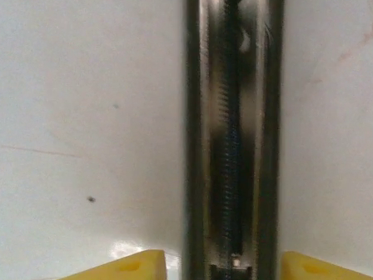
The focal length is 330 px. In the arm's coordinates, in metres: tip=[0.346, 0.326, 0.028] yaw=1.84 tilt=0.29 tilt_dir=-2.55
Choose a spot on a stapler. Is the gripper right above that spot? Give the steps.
Stapler: pixel (231, 115)
Going straight down, the gripper lands at: (222, 266)
Offset right in the image ≈ 0.002 m
Offset up in the image ≈ 0.044 m
Image right, in the arm's axes = (cos(yaw), sin(yaw)) = (cos(1.84), sin(1.84)) = (-0.266, 0.964)
Image up, in the arm's axes = (-sin(yaw), cos(yaw)) = (-0.964, -0.266)
Move = offset right * image right + offset up * image up = 0.002 * (-0.266, 0.964) + 0.044 * (-0.964, -0.266) = (-0.043, -0.010) m
Goal = tip + move = (0.346, 0.326) + (-0.043, -0.010) = (0.303, 0.316) m
Length of the move = sqrt((-0.043)^2 + (-0.010)^2) = 0.044 m
Lined up (within 0.02 m)? 0.044 >= 0.02, so no
